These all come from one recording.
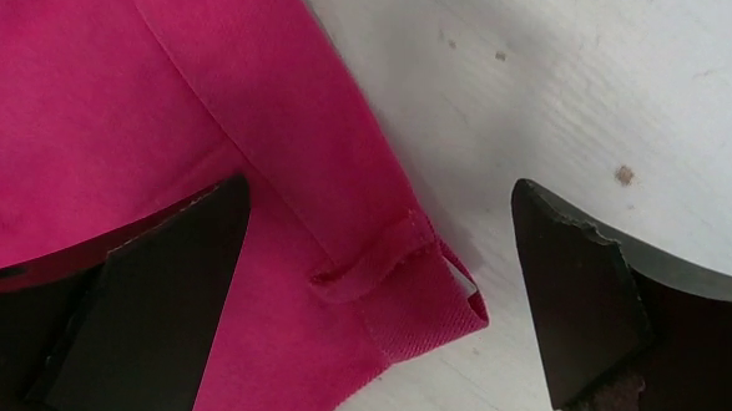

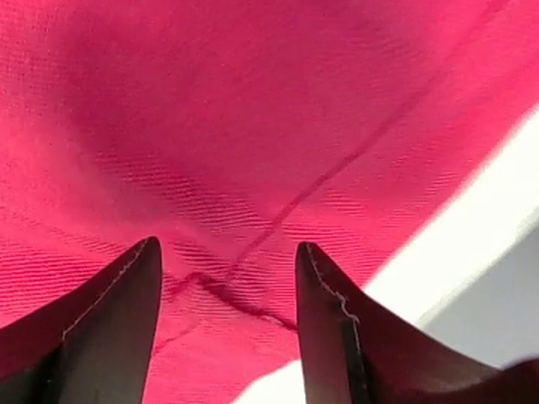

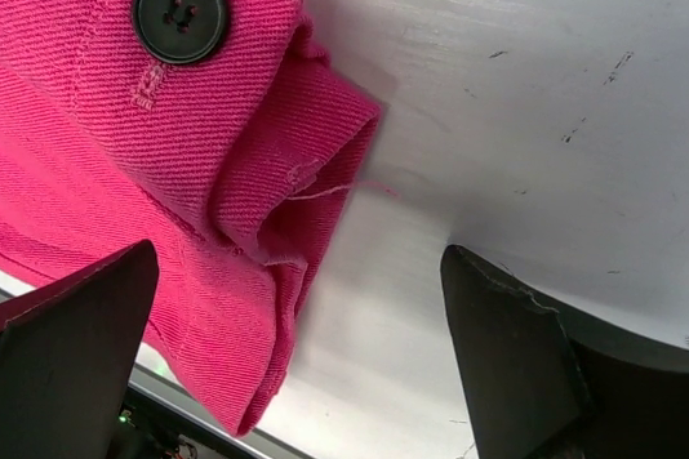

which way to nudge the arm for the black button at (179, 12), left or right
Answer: Left.
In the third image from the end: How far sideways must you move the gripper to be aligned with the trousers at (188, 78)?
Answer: Left: 2.1 in.
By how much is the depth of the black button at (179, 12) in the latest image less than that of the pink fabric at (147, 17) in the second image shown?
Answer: 1.3 in.
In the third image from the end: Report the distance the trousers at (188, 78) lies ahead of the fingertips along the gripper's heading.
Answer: 0.7 in.
